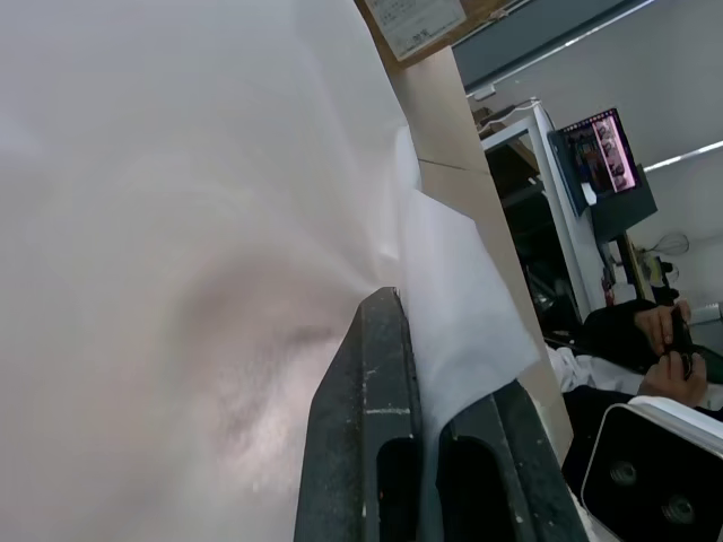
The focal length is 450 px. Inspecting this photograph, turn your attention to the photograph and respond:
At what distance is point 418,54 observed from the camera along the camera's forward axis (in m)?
0.461

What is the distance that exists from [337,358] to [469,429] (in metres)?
0.023

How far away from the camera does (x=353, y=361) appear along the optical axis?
0.069 meters

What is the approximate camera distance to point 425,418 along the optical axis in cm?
6.4

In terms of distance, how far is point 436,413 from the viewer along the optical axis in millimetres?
63

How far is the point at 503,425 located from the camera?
6.1 centimetres

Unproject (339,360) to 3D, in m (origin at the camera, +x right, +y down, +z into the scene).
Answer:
(-0.003, 0.014, 0.070)

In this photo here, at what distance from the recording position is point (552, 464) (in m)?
0.058

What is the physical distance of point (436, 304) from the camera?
2.84 inches

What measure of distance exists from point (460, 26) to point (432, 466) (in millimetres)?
460

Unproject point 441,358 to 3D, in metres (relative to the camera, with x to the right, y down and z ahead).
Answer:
(0.012, 0.013, 0.067)

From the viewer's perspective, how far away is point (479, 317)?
0.070 m

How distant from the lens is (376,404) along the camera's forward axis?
62mm

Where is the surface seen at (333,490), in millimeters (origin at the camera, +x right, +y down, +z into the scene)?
(-3, 28, 56)

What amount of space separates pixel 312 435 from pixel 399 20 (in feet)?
1.511

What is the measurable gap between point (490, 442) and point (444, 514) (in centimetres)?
1.3
